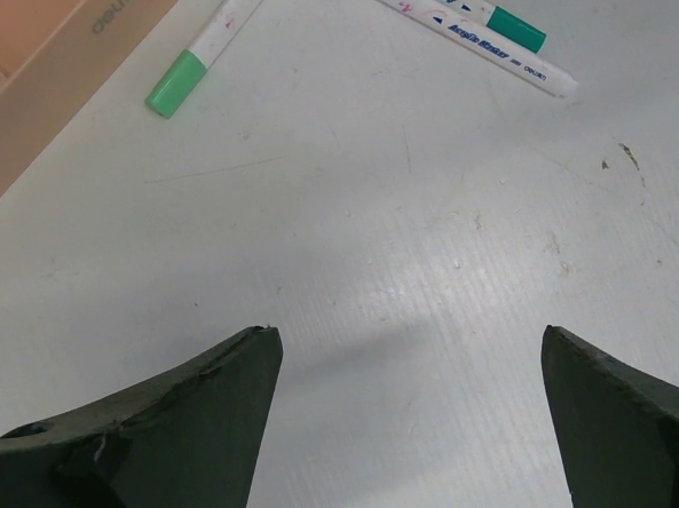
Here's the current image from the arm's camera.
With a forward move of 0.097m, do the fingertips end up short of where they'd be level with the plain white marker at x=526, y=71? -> yes
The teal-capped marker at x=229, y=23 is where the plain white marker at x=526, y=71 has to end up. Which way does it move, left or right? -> left
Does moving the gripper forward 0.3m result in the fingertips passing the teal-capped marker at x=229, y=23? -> yes
